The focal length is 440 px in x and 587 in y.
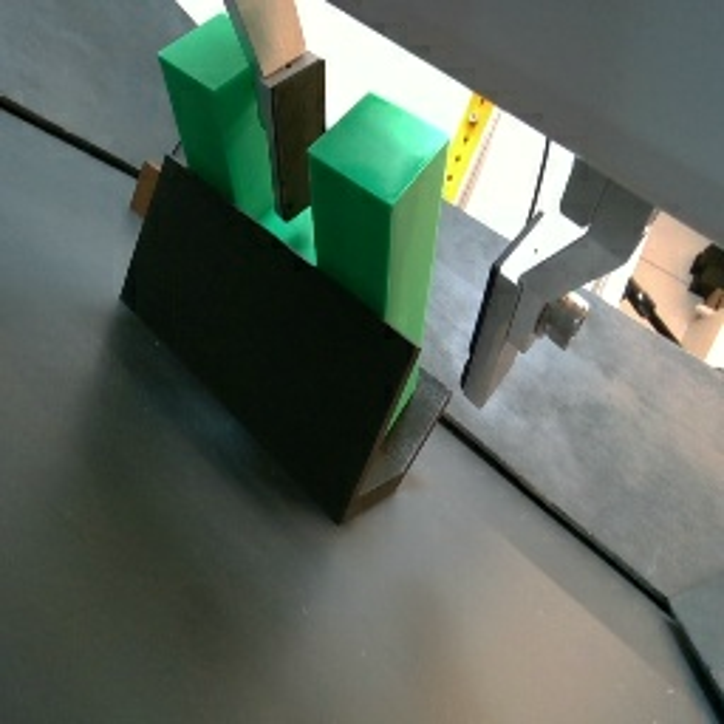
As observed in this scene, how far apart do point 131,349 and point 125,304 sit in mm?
36

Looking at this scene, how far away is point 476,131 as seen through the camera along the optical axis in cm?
54.3

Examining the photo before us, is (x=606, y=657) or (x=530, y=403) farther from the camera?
(x=530, y=403)

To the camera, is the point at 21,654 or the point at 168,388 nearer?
the point at 21,654

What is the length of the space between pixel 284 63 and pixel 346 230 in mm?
46

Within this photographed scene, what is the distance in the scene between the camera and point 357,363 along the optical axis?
0.139 m

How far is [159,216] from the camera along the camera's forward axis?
6.89 inches

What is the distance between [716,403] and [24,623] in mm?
480

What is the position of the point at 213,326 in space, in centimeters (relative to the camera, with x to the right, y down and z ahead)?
(-5.2, -1.1, 16.3)

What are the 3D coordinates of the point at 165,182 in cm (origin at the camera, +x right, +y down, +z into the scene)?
(-7.4, -5.4, 17.4)

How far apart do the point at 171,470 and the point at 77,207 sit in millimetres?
201

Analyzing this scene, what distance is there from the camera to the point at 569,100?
6.5 centimetres

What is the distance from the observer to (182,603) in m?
0.082

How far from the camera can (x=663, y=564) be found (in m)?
0.307

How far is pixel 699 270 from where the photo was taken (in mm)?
4535

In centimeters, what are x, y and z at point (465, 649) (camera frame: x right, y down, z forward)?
(3.1, 6.0, 12.4)

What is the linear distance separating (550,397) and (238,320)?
0.981ft

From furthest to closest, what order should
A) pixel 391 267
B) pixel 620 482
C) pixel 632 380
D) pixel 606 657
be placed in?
1. pixel 632 380
2. pixel 620 482
3. pixel 606 657
4. pixel 391 267

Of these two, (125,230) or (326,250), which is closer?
(326,250)

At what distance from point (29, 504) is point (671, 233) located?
5943 millimetres

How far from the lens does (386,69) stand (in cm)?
61.4

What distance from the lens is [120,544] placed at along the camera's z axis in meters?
0.085

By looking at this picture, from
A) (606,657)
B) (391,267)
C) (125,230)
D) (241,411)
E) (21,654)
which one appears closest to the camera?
(21,654)
